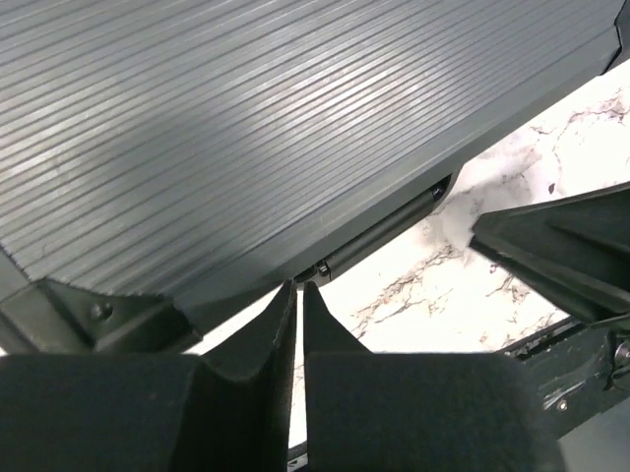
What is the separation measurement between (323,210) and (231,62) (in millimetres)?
58

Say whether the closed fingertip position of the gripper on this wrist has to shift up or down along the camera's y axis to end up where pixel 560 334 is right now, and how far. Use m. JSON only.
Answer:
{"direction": "down", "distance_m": 0.078}

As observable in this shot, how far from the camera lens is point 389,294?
29.2 centimetres

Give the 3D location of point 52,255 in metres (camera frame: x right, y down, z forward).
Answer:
(-0.078, 0.004, 0.112)

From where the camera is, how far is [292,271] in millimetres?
148

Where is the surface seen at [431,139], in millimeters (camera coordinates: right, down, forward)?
(46, -41, 156)

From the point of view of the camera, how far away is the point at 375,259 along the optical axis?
0.280 meters

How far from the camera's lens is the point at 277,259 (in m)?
0.140

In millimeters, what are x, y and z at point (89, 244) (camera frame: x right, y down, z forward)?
(-69, 1, 115)

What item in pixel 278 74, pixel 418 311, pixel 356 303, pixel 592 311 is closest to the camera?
pixel 278 74

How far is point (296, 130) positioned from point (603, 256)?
16.2cm

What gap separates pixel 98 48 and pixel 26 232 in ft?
0.183

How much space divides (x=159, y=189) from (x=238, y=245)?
3.1cm

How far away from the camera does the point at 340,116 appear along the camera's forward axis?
0.453 feet

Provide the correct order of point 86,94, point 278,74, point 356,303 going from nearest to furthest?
point 86,94, point 278,74, point 356,303

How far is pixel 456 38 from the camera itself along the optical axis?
0.152 m

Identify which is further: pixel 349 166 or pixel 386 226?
pixel 386 226

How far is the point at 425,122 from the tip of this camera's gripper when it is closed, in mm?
83

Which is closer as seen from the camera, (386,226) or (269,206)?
(269,206)

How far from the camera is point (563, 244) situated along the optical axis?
0.194 meters

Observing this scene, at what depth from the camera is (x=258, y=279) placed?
0.139 m

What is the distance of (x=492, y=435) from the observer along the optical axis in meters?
0.030

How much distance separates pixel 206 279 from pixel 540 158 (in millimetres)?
312

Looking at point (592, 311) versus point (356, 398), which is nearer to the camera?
point (356, 398)

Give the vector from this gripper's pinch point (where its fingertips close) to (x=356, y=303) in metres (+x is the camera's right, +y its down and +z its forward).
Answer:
(0.035, 0.027, 0.133)

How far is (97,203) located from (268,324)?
0.064 meters

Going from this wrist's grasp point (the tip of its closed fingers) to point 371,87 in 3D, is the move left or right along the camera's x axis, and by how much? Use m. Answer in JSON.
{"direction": "right", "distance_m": 0.026}
